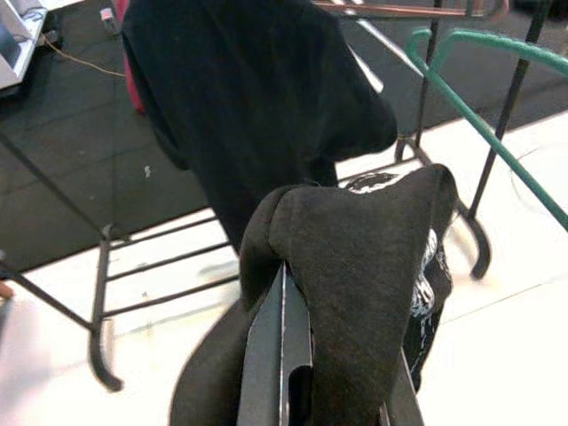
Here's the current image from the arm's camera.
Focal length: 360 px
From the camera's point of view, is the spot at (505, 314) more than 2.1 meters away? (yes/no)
no

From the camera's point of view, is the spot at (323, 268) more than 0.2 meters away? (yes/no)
no

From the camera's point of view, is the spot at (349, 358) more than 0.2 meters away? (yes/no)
no

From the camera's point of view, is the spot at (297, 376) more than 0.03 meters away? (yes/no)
yes

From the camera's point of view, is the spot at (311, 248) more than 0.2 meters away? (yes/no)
no

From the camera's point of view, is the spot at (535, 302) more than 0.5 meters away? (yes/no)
yes

